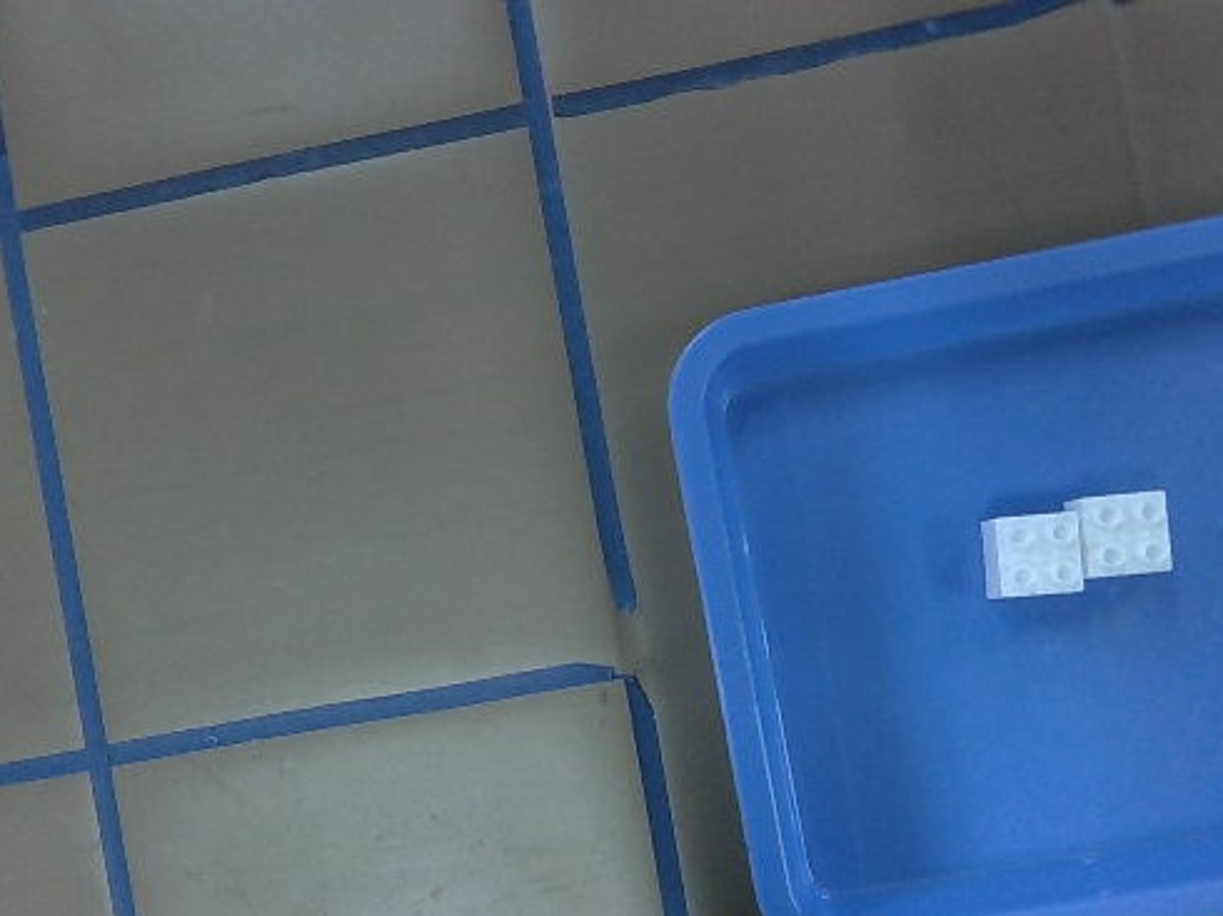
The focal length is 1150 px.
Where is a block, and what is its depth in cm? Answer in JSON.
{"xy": [1029, 550], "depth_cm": 46.1}
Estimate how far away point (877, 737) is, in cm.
48.7
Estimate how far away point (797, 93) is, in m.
0.488
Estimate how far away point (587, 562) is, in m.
0.497
